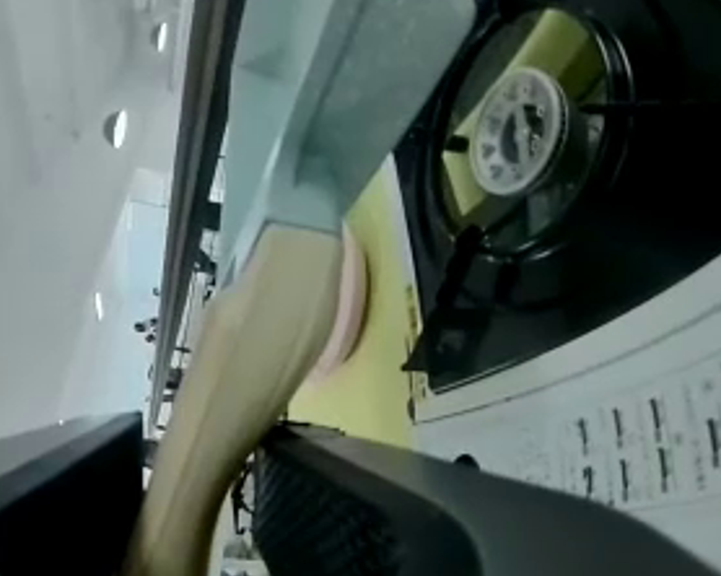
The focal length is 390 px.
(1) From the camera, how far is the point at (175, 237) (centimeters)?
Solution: 79.7 cm
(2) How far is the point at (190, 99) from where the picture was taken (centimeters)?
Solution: 51.9 cm
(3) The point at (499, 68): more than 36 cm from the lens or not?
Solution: no
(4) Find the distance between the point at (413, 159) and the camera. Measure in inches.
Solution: 11.6 in
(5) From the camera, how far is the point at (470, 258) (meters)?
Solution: 0.231 m
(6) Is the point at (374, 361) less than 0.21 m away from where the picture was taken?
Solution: no
